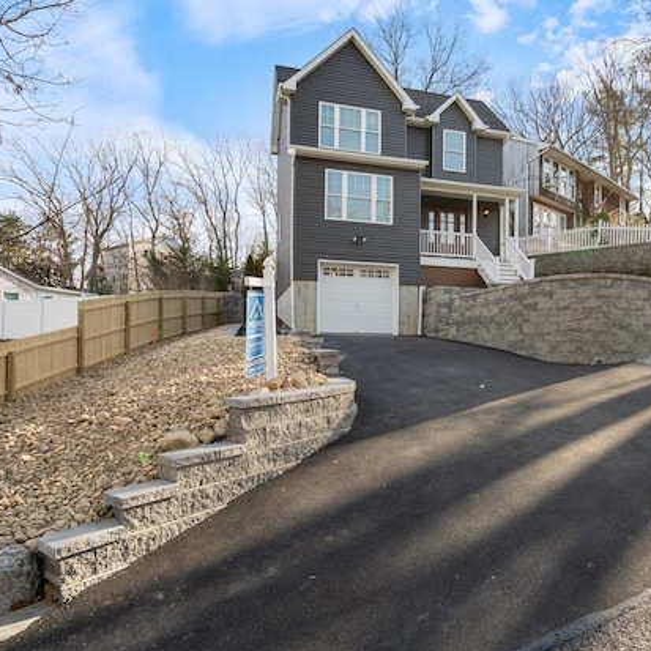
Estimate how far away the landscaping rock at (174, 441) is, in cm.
391.6
